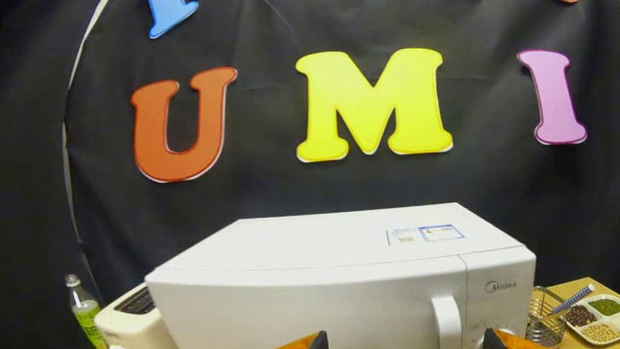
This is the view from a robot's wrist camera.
What depth does the camera see the microwave oven at (339, 307) at?
0.239 m
Is point (388, 304) more remote from the camera than point (163, 144)?
No
Point (311, 330) vs point (394, 89): is the first one farther from the camera?
No
Point (434, 265) and point (200, 92): which is further from the camera?
Point (200, 92)
Compute the depth of point (288, 94) in camera coordinates.
0.693 m
